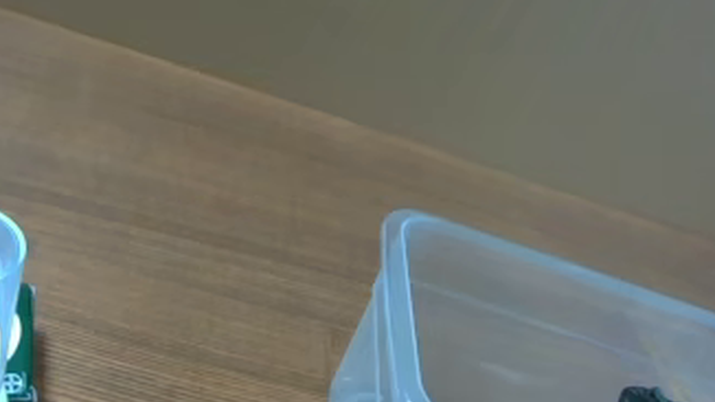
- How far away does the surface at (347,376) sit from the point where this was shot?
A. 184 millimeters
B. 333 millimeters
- B
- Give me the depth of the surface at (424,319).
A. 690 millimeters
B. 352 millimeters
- B
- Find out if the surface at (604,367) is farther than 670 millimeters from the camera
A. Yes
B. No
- B
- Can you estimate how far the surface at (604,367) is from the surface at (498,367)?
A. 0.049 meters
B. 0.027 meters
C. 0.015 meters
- A
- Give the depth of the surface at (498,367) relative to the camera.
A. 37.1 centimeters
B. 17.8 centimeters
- A
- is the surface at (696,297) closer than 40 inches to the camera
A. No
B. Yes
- B
